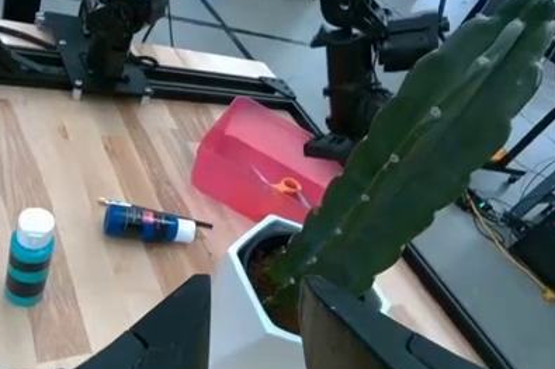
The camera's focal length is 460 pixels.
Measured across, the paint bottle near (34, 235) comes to 3.3 cm.
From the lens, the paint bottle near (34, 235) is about 35.7 cm away.
